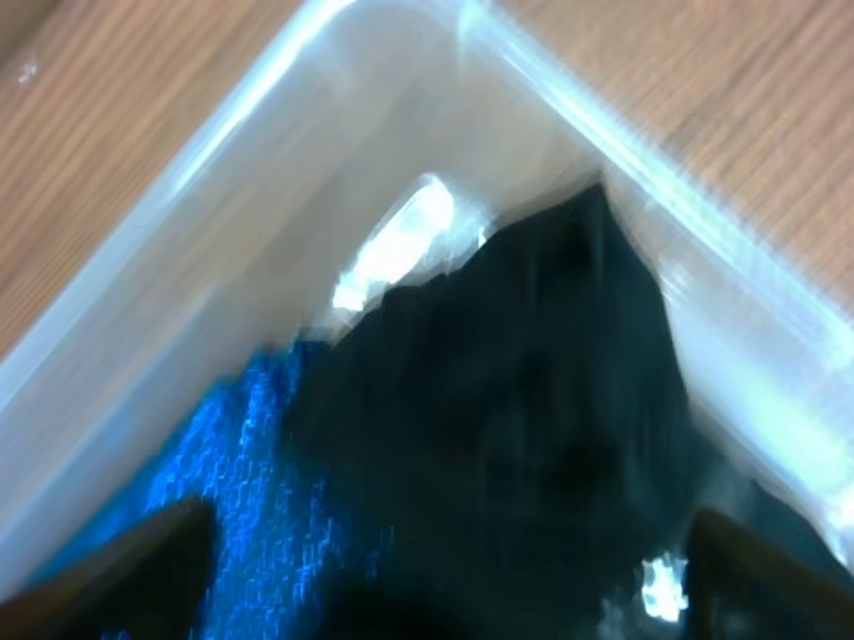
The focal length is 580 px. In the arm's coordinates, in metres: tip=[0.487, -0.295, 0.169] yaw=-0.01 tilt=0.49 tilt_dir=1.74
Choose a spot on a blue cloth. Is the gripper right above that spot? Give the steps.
Blue cloth: pixel (205, 464)
Spot straight below the gripper: (478, 406)
Error right in the image ≈ -0.091 m
Error up in the image ≈ -0.014 m
Image right, in the arm's axes = (cos(yaw), sin(yaw)) = (cos(-0.01), sin(-0.01)) = (1.000, -0.010)
Image up, in the arm's axes = (-sin(yaw), cos(yaw)) = (0.010, 1.000)
Move = error right × image right + error up × image up = -0.091 × (1.000, -0.010) + (-0.014) × (0.010, 1.000) = (-0.091, -0.013) m
New position = tip + move = (0.487, -0.295) + (-0.091, -0.013) = (0.396, -0.308) m
Distance to move = √((-0.091)² + (-0.013)²) = 0.092 m
Lined up (within 0.02 m)? 0.092 ≥ 0.02, so no
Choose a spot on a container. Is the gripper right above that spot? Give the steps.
Container: pixel (395, 91)
Spot straight below the gripper: (478, 406)
Error right in the image ≈ -0.039 m
Error up in the image ≈ 0.146 m
Image right, in the arm's axes = (cos(yaw), sin(yaw)) = (cos(-0.01), sin(-0.01)) = (1.000, -0.010)
Image up, in the arm's axes = (-sin(yaw), cos(yaw)) = (0.010, 1.000)
Move = error right × image right + error up × image up = -0.039 × (1.000, -0.010) + 0.146 × (0.010, 1.000) = (-0.038, 0.146) m
New position = tip + move = (0.487, -0.295) + (-0.038, 0.146) = (0.449, -0.149) m
Distance to move = √((-0.038)² + 0.146²) = 0.151 m
Lined up (within 0.02 m)? 0.151 ≥ 0.02, so no
